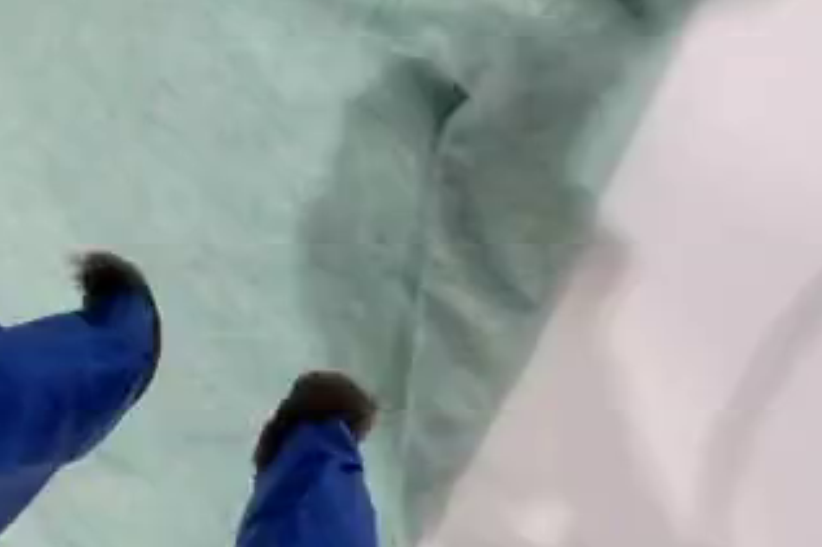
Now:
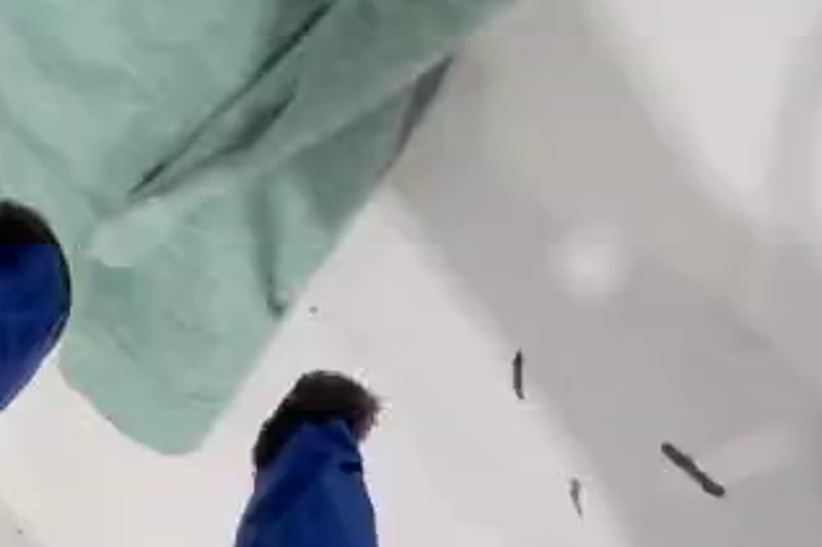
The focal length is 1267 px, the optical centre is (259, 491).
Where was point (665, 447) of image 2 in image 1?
out of view
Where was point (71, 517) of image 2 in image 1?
out of view
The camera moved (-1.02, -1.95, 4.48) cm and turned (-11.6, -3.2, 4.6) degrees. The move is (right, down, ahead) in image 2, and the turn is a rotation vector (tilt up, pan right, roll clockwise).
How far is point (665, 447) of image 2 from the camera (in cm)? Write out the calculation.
In image 1: out of view, so can't triangulate
Depth by eye: about 24.2 cm
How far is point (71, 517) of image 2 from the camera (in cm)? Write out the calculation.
In image 1: out of view, so can't triangulate
Depth by eye: about 33.7 cm
